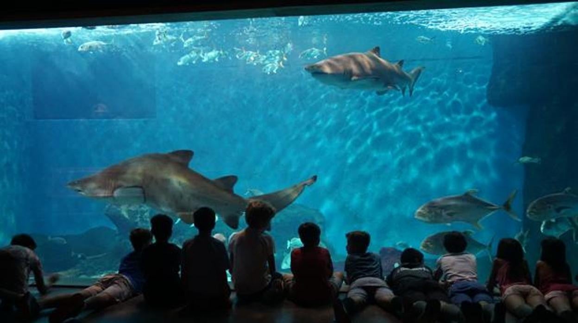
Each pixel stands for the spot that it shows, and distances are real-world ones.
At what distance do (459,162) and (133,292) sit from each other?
57.4ft

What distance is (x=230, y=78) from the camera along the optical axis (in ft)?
98.7

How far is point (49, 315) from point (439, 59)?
21.5 m

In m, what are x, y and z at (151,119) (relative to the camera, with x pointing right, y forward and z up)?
(-9.87, 31.84, 3.01)

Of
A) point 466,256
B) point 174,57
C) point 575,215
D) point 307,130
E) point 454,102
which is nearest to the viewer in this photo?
point 466,256

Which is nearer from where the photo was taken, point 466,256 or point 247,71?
point 466,256

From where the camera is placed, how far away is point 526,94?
12.5 meters

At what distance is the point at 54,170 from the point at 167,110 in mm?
8155

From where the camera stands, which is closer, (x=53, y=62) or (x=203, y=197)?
(x=203, y=197)

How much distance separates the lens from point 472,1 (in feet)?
13.8

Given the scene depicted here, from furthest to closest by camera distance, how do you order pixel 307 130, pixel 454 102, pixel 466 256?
pixel 307 130, pixel 454 102, pixel 466 256

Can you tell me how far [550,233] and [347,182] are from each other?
14.9 m

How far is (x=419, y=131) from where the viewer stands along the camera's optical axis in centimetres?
2033

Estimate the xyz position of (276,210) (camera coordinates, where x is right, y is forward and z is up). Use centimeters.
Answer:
(-12, 446, -49)

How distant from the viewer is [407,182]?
1997cm

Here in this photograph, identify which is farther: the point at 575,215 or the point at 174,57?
the point at 174,57

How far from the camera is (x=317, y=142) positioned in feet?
85.4

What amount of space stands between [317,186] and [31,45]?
65.6 ft

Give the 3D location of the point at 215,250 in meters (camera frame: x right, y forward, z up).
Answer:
(-0.59, 3.55, -0.71)

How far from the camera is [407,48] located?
25.2m

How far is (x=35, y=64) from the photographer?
85.7ft

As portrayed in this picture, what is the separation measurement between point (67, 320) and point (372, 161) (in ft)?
64.3

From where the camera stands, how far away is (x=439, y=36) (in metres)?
24.0
